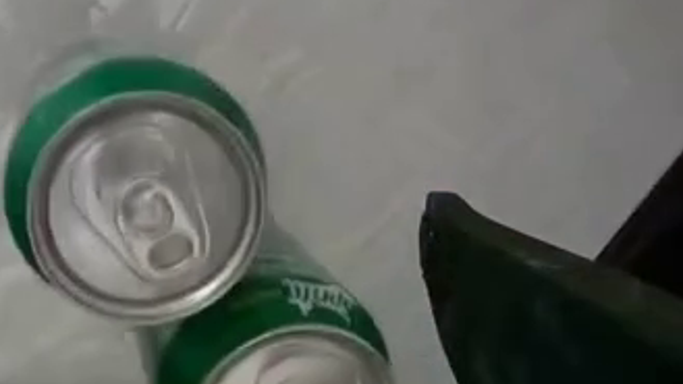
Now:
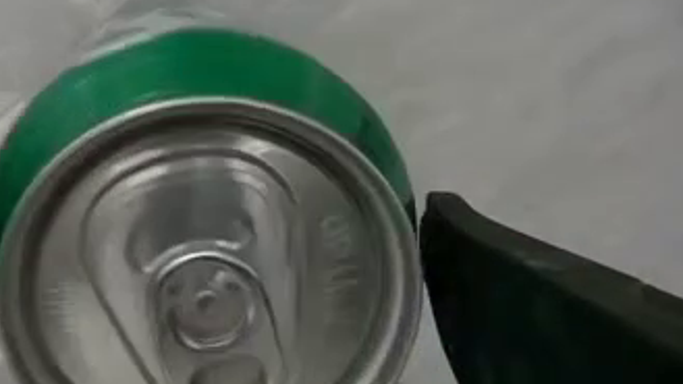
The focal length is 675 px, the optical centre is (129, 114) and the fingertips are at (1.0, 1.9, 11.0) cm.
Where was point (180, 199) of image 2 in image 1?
[120, 154]
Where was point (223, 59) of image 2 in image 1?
[133, 71]
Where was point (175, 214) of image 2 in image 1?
[119, 163]
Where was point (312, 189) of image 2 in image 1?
[192, 136]
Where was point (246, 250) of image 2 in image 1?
[164, 174]
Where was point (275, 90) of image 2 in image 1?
[160, 82]
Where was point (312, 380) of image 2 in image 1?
[219, 244]
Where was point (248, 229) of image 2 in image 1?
[162, 163]
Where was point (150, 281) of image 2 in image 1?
[112, 202]
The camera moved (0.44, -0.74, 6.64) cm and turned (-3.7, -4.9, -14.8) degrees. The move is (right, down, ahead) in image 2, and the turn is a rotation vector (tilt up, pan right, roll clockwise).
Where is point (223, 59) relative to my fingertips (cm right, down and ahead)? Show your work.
Same point in image 1: (133, 71)
Lens distortion: too large to triangulate
Depth ≈ 10.1 cm
Right of the camera = (x - centre x) * depth / focal length = (223 - 129) * 10.1 / 675 = 1.4 cm
Down from the camera = (y - centre y) * depth / focal length = (59 - 114) * 10.1 / 675 = -0.8 cm
From the fingertips = (right, down, depth) - fingertips = (1.4, -0.8, 10.1) - (1.0, 1.9, 11.0) = (0.4, -2.7, -0.9) cm
Between the fingers? no
